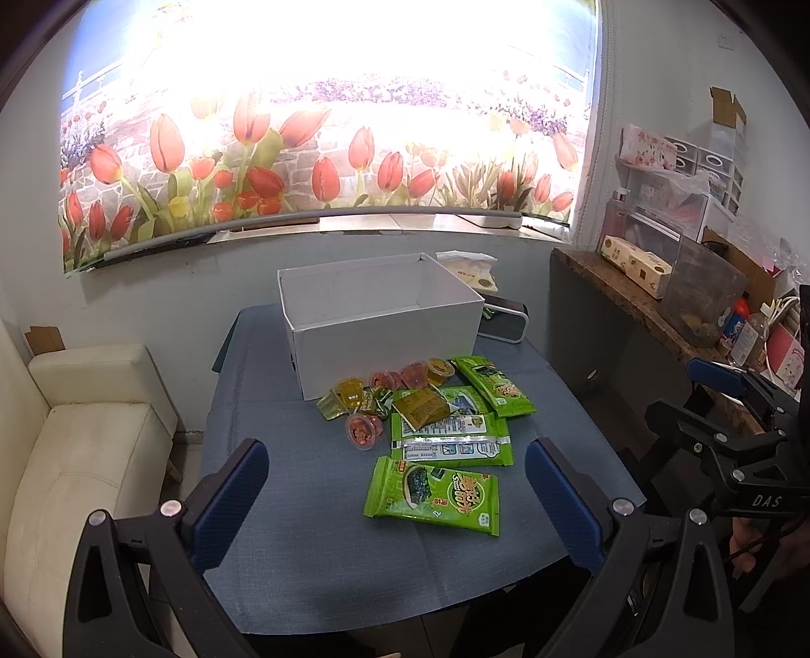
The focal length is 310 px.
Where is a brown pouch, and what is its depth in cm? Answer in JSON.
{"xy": [420, 408], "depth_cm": 38.6}
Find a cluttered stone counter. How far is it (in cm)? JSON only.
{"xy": [658, 309], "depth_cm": 55.0}
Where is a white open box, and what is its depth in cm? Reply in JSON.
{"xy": [384, 334], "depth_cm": 41.8}
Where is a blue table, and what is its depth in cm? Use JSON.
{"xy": [313, 547], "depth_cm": 26.6}
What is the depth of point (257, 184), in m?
0.54
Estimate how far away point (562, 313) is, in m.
0.98
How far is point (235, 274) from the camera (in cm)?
66.5
